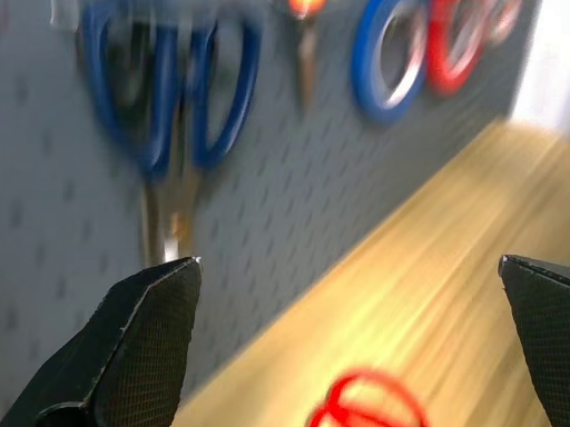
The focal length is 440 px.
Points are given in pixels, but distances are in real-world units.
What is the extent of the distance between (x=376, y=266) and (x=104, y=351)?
39.6 cm

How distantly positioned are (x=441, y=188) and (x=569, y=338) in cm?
49.0

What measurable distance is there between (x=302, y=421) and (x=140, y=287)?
0.290 metres

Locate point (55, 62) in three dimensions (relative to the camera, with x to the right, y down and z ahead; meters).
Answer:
(-0.098, -0.065, 0.195)

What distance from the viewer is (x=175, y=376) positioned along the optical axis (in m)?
0.084

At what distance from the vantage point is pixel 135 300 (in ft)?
0.245

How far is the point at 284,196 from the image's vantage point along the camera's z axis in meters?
0.364

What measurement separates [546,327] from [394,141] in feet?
1.337

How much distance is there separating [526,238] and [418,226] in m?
0.116

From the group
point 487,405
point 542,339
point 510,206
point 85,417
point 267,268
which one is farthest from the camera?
point 510,206

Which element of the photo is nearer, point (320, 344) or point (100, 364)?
point (100, 364)

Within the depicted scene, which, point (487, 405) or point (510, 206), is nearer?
point (487, 405)

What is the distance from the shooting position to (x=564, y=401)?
2.92 inches

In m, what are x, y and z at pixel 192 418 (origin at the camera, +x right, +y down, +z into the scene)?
(-0.071, 0.158, 0.335)

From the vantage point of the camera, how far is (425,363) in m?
0.354

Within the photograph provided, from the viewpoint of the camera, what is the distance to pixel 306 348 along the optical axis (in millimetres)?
374

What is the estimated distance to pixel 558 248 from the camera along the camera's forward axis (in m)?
0.444

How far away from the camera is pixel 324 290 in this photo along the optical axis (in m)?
0.420

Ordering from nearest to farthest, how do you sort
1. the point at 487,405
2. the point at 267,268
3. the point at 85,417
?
the point at 85,417
the point at 487,405
the point at 267,268

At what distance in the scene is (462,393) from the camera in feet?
1.085

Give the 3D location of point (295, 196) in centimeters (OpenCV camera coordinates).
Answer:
(0.9, -1.5, 37.6)

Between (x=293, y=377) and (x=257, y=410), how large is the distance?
0.039 metres
